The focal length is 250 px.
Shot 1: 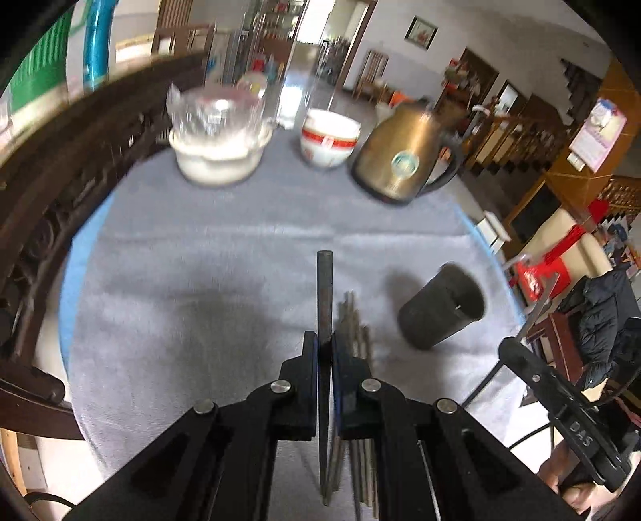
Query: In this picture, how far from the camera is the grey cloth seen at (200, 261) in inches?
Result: 11.8
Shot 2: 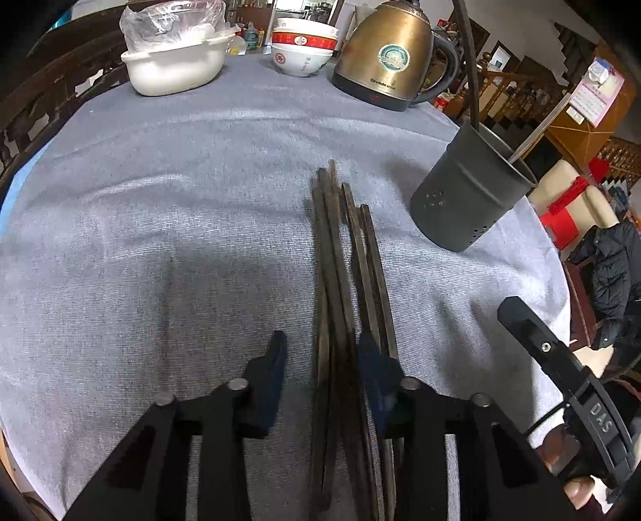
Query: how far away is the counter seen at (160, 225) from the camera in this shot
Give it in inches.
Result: 5.6
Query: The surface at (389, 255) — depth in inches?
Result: 7.0
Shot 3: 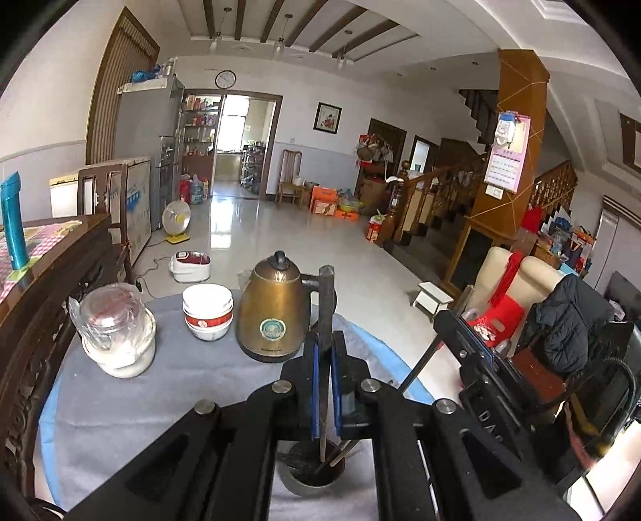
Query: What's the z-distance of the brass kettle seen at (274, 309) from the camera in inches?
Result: 18.6
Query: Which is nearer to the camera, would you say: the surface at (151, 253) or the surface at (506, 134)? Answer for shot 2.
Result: surface at (151, 253)
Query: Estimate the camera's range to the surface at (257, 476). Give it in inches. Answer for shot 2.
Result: 3.6
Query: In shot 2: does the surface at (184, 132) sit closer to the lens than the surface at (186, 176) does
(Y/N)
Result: N
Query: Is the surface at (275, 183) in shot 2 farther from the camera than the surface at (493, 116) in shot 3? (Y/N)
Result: N
